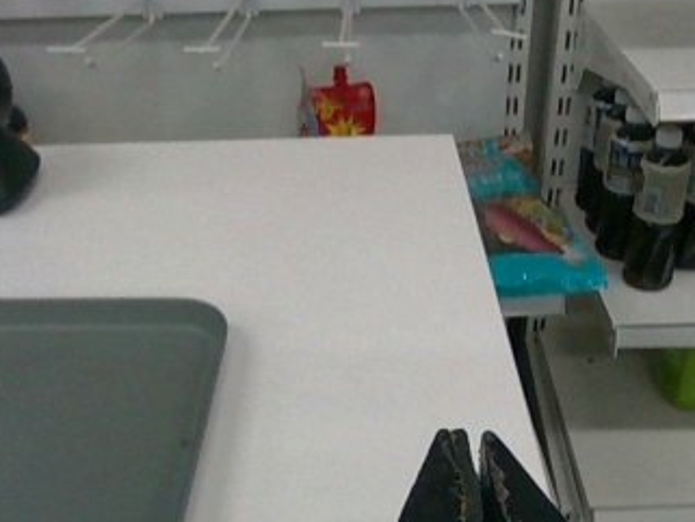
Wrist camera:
(1) For this image, determine the depth of pixel (592, 102). No need to be exact.
Solution: 1.17 meters
(2) For this image, determine the depth of pixel (258, 18). No need to be exact.
Solution: 1.16 meters
(3) For this image, determine the depth of pixel (564, 261). No need to be exact.
Solution: 0.98 meters
(4) For this image, determine the depth of pixel (291, 289). No need to be exact.
Solution: 0.57 meters
(5) For this image, determine the depth of pixel (533, 364). No need to be exact.
Solution: 1.38 meters
